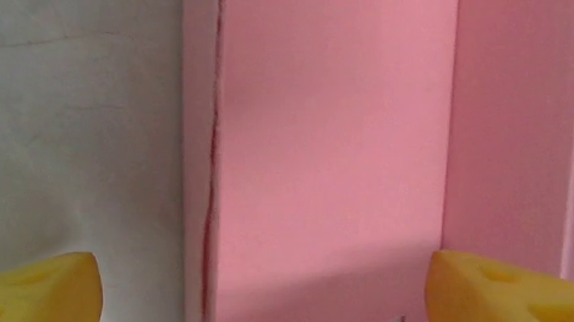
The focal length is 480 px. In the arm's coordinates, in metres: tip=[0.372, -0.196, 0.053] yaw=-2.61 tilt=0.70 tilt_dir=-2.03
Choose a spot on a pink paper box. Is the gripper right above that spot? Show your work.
Pink paper box: at (421, 76)
Where the gripper would land: (197, 235)
Offset right in the image: about 0.084 m
Offset up in the image: about 0.035 m
Image right, in the arm's axes = (cos(yaw), sin(yaw)) = (cos(-2.61), sin(-2.61)) = (-0.862, -0.507)
Image up, in the arm's axes = (-sin(yaw), cos(yaw)) = (0.507, -0.862)
Move = offset right * image right + offset up * image up = 0.084 * (-0.862, -0.507) + 0.035 * (0.507, -0.862) = (-0.055, -0.073) m
Target = tip + move = (0.372, -0.196) + (-0.055, -0.073) = (0.317, -0.269) m
Length of the move = sqrt((-0.055)^2 + (-0.073)^2) = 0.091 m
Lined up (within 0.02 m)? 0.091 >= 0.02, so no
